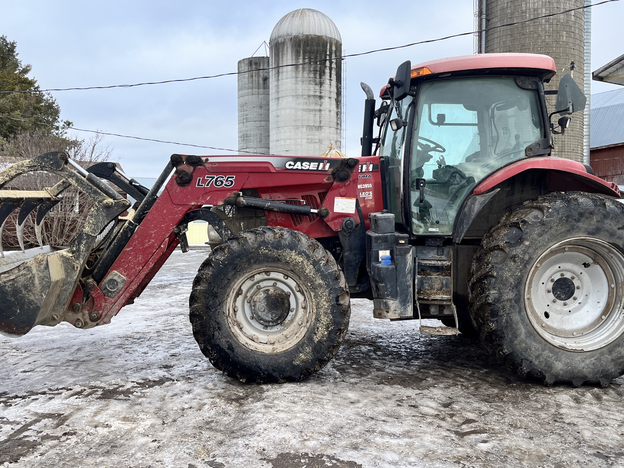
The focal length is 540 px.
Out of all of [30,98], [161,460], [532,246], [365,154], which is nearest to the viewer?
[161,460]

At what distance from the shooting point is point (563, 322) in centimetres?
390

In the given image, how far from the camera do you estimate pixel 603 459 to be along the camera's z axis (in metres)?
2.70

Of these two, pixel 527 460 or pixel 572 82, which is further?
pixel 572 82

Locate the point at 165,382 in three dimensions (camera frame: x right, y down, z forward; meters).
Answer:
(-1.04, 1.05, 3.88)

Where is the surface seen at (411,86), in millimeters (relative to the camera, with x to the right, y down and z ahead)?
(775, -1158, 4241)

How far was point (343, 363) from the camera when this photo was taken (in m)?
4.42

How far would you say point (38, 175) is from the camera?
1999cm

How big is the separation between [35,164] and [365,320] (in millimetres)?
3973

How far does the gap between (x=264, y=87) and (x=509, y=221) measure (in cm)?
1919

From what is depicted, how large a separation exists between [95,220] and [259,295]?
1348 mm

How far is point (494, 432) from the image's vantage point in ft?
9.86

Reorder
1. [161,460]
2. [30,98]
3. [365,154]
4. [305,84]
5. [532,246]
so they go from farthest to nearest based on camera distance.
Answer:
1. [30,98]
2. [305,84]
3. [365,154]
4. [532,246]
5. [161,460]

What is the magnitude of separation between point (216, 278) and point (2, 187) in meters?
1.74

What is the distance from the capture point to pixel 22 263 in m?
3.59

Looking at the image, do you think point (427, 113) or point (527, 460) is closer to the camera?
point (527, 460)

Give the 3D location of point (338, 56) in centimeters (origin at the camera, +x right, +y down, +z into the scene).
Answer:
(96, -652, 1977)

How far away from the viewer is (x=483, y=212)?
432 centimetres

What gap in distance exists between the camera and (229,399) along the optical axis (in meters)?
3.50

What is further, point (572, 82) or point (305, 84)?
point (305, 84)

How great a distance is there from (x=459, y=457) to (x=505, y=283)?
1.33m

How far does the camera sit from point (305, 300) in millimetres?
3786

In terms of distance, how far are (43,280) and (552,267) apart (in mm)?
3525
